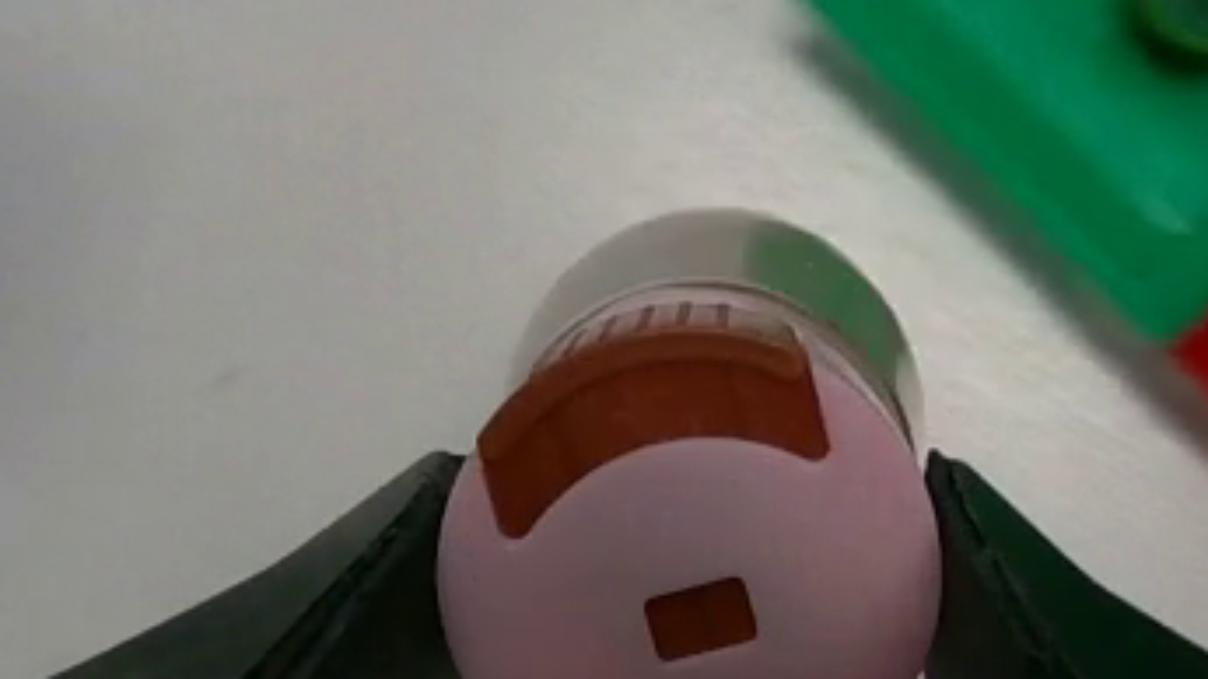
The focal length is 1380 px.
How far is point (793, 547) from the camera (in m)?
0.123
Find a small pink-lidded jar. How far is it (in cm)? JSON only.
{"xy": [691, 565], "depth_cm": 12.2}
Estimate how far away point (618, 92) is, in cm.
34.9
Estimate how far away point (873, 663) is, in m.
0.125
